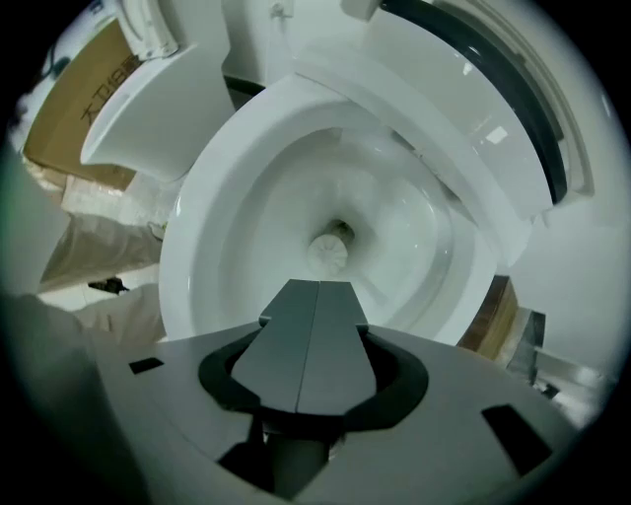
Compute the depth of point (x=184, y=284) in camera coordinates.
about 4.4 inches
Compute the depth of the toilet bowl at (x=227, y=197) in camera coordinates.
about 5.0 inches
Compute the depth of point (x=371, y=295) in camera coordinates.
about 10.4 inches
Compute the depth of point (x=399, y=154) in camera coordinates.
about 7.1 inches
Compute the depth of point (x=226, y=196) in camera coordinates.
about 4.9 inches
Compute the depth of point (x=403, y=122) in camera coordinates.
about 4.3 inches
